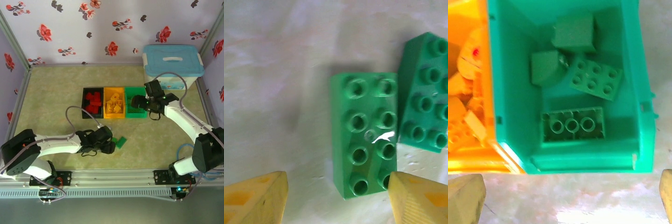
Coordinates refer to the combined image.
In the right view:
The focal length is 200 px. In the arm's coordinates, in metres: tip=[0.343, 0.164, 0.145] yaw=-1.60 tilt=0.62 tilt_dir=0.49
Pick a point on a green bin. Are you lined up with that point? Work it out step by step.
Green bin: pixel (637, 81)
Spot straight below the gripper: (604, 153)
Error right in the picture: about 0.029 m
Error up in the picture: about 0.053 m
Picture right, in the arm's axes = (cos(yaw), sin(yaw)) = (cos(-1.60), sin(-1.60)) = (-0.029, -1.000)
Picture up, in the arm's axes = (-sin(yaw), cos(yaw)) = (1.000, -0.029)
Move = error right * picture right + error up * picture up = 0.029 * (-0.029, -1.000) + 0.053 * (1.000, -0.029) = (0.052, -0.031) m
Goal = tip + move = (0.343, 0.164) + (0.052, -0.031) = (0.395, 0.133) m
Distance to move = sqrt(0.052^2 + (-0.031)^2) = 0.061 m
Lined up (within 0.02 m)? 0.061 >= 0.02, so no
